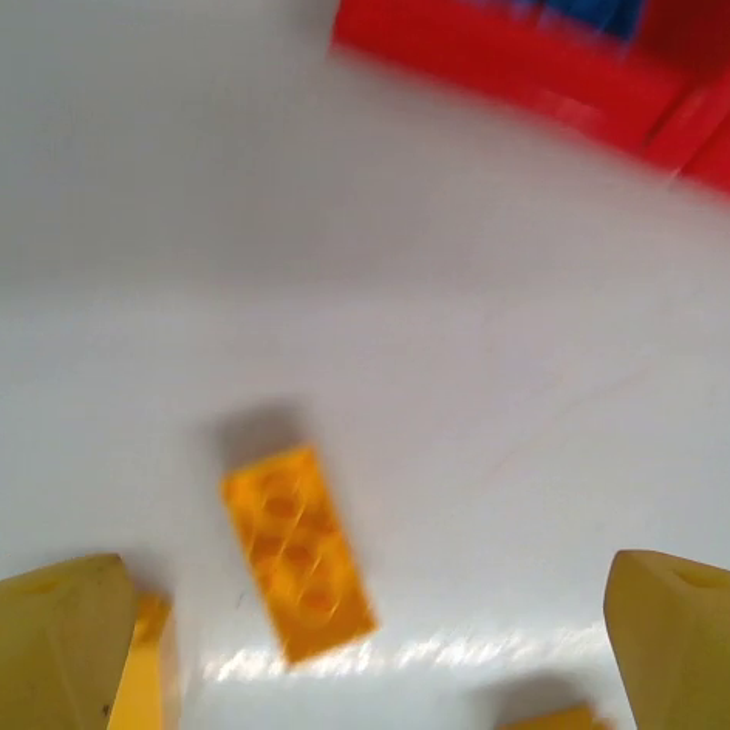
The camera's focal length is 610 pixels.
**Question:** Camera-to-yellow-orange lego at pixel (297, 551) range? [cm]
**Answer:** roughly 18.9 centimetres

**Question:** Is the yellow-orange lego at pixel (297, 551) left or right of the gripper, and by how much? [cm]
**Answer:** left: 2.1 centimetres

